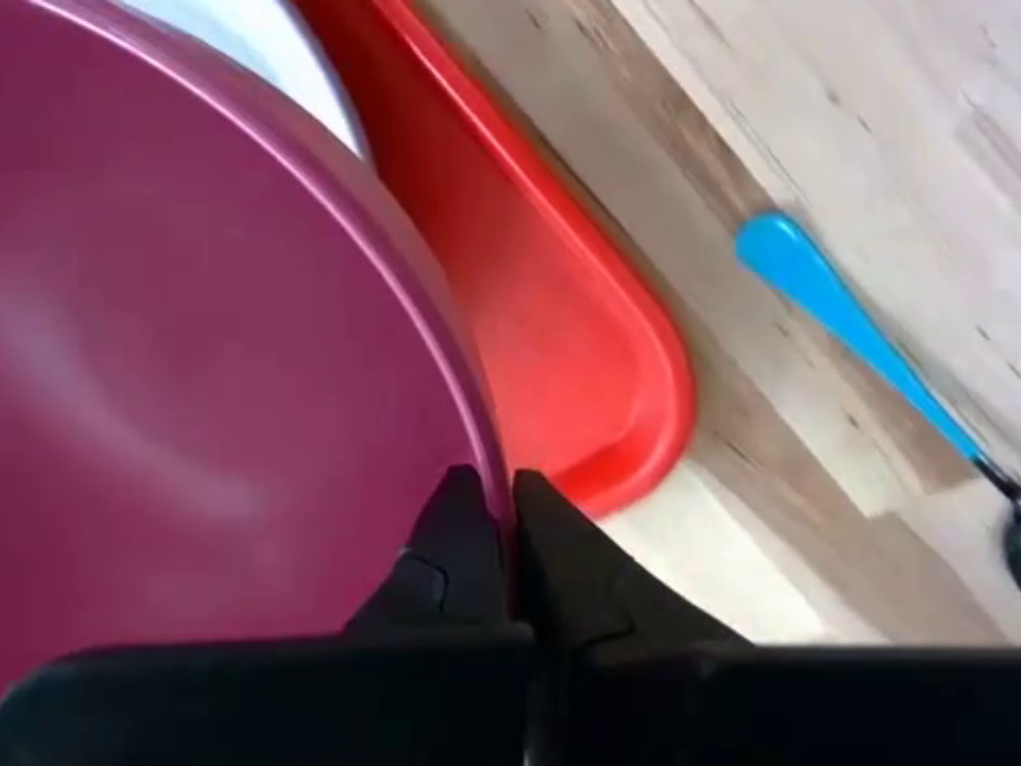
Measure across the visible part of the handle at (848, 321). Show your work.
Real size ≈ 11.5 cm
Edges: (748, 221), (981, 454)
Size in the image = √((981 - 748)² + (454 - 221)²) = 330 px
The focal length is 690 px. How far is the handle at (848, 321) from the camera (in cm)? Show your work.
Distance = focal length · real size / size in the image = 690 · 11.5 / 330 = 24.0 cm
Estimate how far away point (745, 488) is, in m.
0.280
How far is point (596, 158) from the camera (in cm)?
24.1
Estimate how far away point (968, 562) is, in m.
0.257
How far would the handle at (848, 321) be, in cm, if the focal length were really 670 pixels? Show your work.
Distance = focal length · real size / size in the image = 670 · 11.5 / 330 = 23.3 cm
